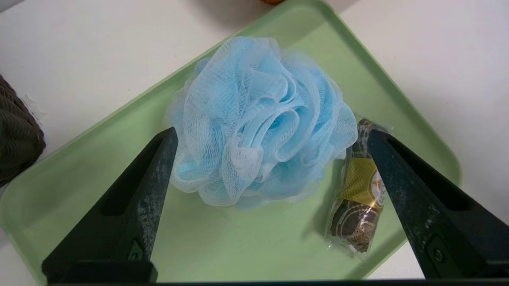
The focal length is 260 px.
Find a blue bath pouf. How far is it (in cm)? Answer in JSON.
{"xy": [258, 118], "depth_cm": 14.5}
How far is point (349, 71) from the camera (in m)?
0.277
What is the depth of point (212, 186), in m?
0.170
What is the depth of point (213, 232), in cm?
24.3
